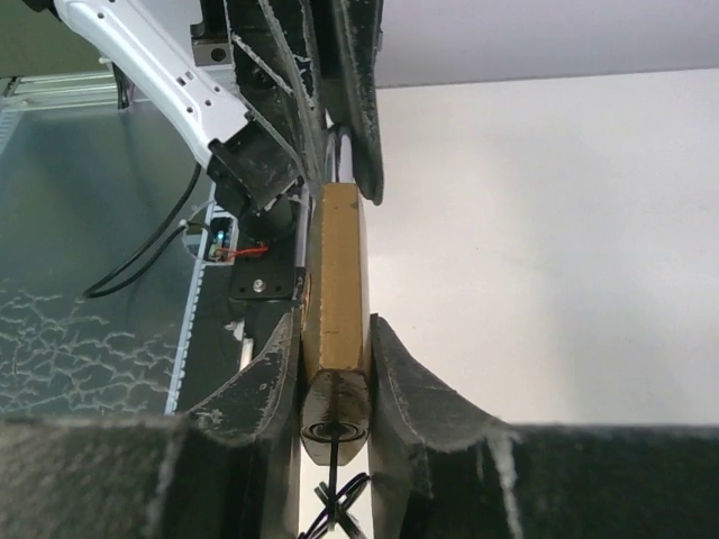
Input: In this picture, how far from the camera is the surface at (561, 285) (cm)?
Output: The surface at (561, 285) sits about 51.6 centimetres away.
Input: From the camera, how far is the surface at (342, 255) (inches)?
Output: I'd estimate 4.2 inches.
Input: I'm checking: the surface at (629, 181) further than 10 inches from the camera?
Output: Yep.
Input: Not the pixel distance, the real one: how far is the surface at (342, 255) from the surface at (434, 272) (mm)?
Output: Best guess: 437 millimetres.
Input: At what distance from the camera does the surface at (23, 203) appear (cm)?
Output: About 63.1 centimetres.
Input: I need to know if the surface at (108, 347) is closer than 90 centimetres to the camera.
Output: Yep.
